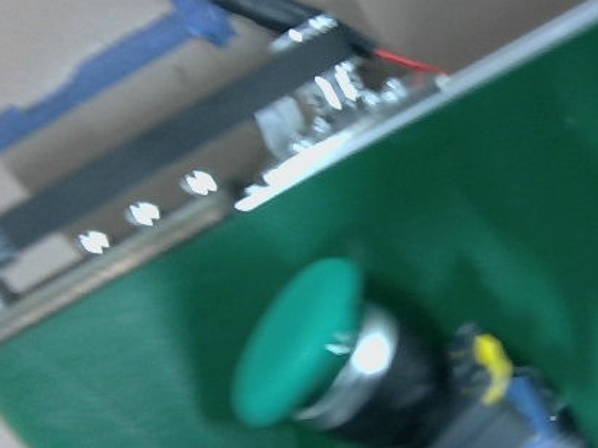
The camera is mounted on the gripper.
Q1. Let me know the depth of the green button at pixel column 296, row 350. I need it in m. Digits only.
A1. 0.143

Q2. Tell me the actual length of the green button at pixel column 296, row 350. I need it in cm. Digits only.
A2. 4.3

